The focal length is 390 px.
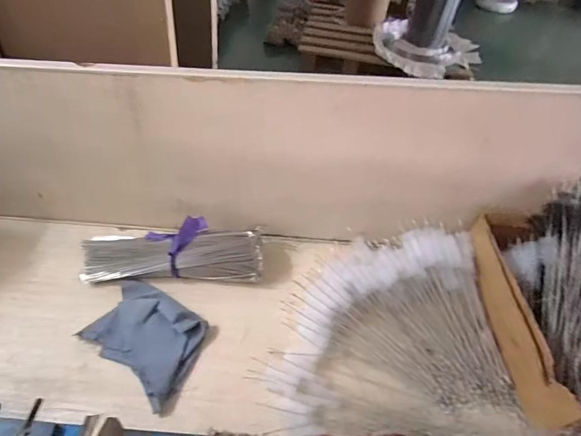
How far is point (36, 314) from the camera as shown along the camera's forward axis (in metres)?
0.499

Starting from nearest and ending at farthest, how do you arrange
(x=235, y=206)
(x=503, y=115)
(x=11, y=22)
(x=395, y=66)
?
(x=503, y=115), (x=235, y=206), (x=11, y=22), (x=395, y=66)

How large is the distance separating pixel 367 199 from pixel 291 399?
0.318m

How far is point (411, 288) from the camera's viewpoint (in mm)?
556

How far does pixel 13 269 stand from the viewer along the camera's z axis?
55.0cm

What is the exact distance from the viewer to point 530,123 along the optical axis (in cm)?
51.6

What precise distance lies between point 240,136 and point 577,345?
484 millimetres

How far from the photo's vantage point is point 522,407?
0.484 m

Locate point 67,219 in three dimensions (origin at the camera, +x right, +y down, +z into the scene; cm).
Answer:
(-37.0, 0.2, 61.0)

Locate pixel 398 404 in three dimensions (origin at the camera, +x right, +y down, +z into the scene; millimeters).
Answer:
(128, 224, 479)

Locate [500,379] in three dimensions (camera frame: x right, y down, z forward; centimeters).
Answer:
(25.6, 19.9, 50.3)

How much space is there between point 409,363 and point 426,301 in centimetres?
8.9

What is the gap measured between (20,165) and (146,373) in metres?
0.376

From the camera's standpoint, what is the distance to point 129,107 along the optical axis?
1.573 ft

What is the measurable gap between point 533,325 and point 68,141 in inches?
25.56

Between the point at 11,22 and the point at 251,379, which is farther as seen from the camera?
the point at 11,22

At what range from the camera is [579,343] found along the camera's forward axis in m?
0.499

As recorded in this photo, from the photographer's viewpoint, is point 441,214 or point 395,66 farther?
point 395,66

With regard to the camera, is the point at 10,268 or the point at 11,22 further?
the point at 11,22

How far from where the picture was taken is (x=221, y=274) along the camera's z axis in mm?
549

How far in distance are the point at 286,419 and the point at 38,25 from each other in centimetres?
173.0

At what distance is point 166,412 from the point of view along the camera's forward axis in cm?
43.5

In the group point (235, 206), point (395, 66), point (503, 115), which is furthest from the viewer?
point (395, 66)
